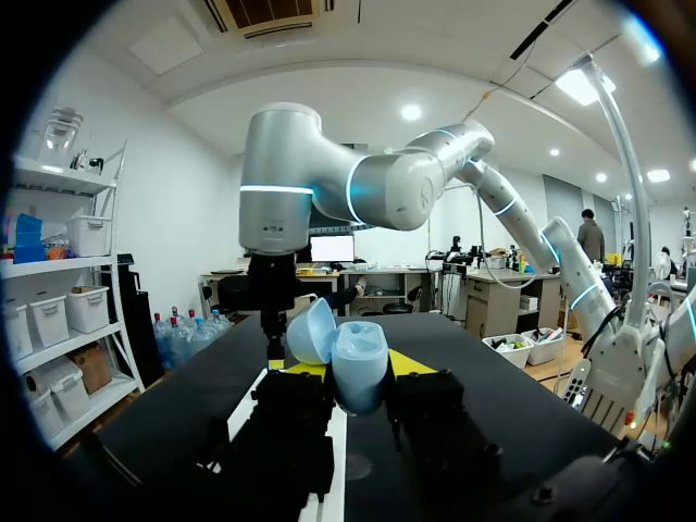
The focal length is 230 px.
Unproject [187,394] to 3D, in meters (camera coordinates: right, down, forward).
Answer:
(-0.282, 0.212, 0.253)

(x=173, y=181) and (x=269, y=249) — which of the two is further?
(x=173, y=181)

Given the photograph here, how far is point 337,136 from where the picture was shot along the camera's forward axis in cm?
262.4

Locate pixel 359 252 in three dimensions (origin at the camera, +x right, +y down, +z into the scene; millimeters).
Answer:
(10, -164, 2969)

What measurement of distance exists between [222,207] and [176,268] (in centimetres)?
125.5

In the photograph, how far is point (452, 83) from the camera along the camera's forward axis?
1.385 metres

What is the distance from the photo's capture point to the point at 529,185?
2.928 m

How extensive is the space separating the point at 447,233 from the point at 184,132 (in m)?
3.578

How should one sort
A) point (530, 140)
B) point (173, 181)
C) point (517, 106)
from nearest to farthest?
point (517, 106) → point (173, 181) → point (530, 140)

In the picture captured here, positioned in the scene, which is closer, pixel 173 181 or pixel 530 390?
pixel 530 390

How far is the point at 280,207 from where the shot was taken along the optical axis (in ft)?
0.800

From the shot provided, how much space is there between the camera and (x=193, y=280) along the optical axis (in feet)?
6.976

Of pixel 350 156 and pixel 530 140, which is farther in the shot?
pixel 530 140

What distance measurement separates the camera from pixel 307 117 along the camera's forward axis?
0.227 metres

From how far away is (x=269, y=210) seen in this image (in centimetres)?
24.1

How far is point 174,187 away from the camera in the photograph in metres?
1.722

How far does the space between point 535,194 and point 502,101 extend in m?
2.284

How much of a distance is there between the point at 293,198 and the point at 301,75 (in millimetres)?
1930

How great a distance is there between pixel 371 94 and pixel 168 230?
2.390 meters

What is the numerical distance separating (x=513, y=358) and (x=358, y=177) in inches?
64.30

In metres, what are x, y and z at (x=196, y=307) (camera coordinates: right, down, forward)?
(-1.883, 0.484, 2.143)

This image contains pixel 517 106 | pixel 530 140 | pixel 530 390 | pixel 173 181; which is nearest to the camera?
pixel 530 390

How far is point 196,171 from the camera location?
2060 millimetres
